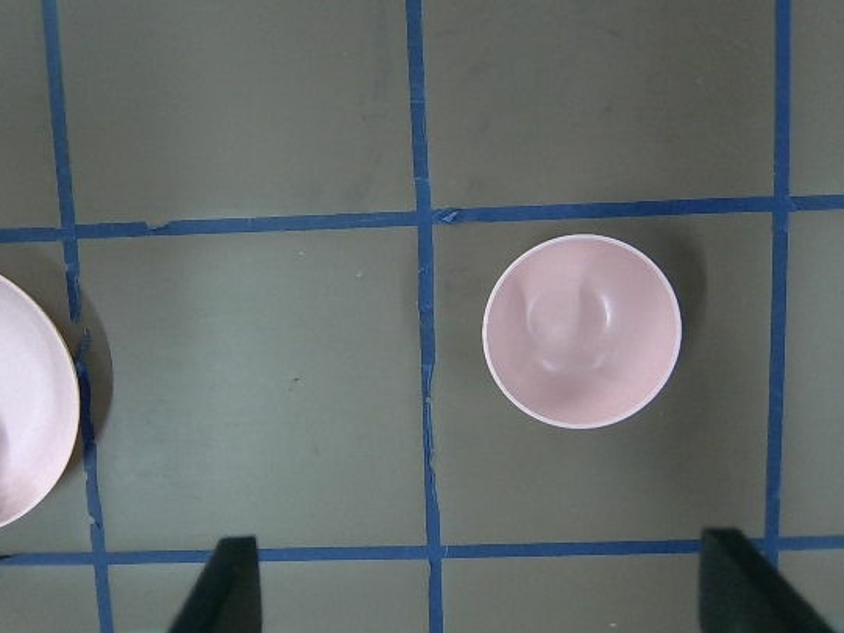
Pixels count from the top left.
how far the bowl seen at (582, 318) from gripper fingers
~0.340 m
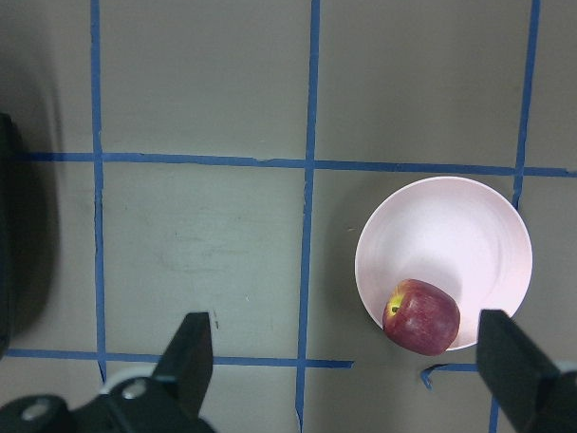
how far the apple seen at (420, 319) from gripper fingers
~0.313 m
